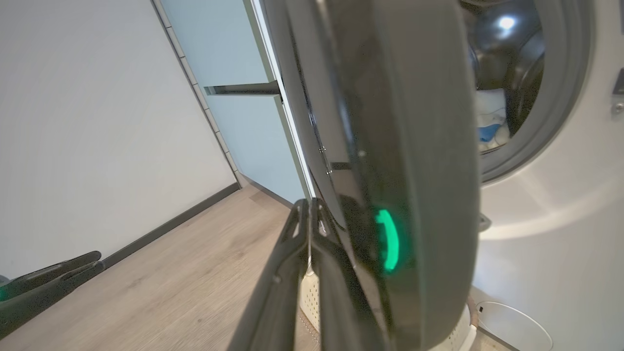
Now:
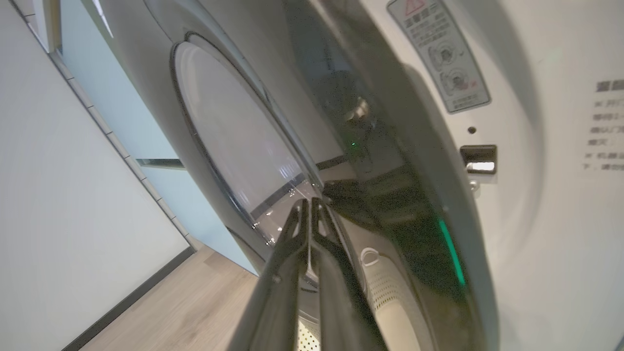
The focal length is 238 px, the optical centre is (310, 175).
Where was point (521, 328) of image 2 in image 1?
out of view
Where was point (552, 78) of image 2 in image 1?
out of view
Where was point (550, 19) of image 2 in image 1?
out of view
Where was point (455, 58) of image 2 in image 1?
out of view
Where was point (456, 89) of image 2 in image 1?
out of view
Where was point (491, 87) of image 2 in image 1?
out of view
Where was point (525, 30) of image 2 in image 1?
out of view
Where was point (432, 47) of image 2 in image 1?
out of view
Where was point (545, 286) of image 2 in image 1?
out of view
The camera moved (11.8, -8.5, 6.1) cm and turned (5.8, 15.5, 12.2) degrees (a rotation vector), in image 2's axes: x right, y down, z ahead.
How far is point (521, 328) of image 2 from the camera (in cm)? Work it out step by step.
In image 1: out of view, so can't triangulate
Estimated depth ≈ 18.3 cm
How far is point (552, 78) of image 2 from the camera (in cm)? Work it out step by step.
In image 1: out of view, so can't triangulate
Estimated depth ≈ 9.2 cm
